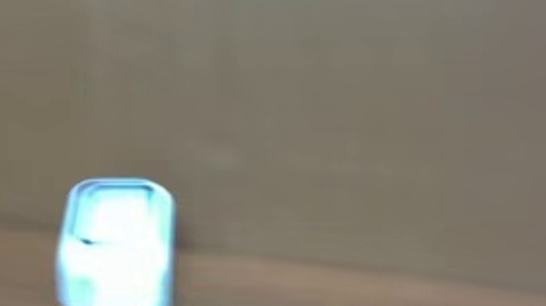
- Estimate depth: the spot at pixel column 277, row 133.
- Relative to the camera, the spot at pixel column 277, row 133 sits at a depth of 25.8 in.
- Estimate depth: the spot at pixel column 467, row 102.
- Relative to the camera, the spot at pixel column 467, row 102 sits at a depth of 24.4 in.
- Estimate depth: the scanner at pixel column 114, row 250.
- Relative to the camera, the scanner at pixel column 114, row 250 sits at a depth of 21.5 in.
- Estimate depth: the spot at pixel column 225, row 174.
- Relative to the camera, the spot at pixel column 225, row 174 sits at a depth of 26.6 in.
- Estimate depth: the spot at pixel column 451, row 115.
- Relative to the camera, the spot at pixel column 451, row 115 sits at a depth of 24.6 in.
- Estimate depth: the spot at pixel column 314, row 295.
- Relative to the camera, the spot at pixel column 314, row 295 sits at a depth of 24.3 in.
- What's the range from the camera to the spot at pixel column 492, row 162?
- The spot at pixel column 492, row 162 appears at a camera distance of 24.8 in.
